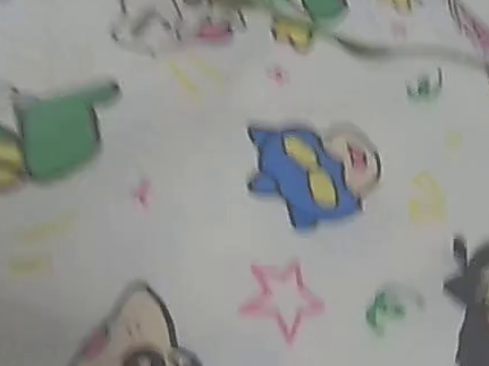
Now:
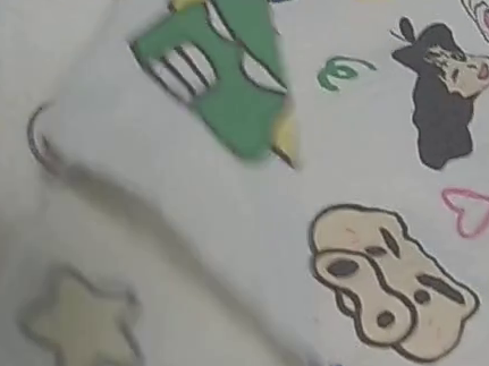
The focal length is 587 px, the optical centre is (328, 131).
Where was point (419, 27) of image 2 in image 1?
[472, 246]
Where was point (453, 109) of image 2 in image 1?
out of view
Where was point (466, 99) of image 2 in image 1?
out of view
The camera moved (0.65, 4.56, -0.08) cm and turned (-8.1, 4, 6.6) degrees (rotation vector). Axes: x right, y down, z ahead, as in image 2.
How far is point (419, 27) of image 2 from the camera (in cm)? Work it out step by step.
Same point in image 1: (472, 246)
Lens distortion: small
Without the rotation = (472, 246) rotated by (8.1, -4, -6.6) degrees = (435, 146)
Disparity in y = 146 - 27 = 119 px
Pixels from centre = 146 - 131 = 15 px
Depth = (focal length · move down - pixels from centre · move ahead) / disparity = (587 · 4.56 - 15 · (-0.08)) / 119 = (2676.72 - (-1.2)) / 119 = 2677.92 / 119 = 22.5 cm
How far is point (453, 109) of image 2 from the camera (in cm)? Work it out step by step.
Same point in image 1: out of view, so can't triangulate
Estimated depth ≈ 20.6 cm
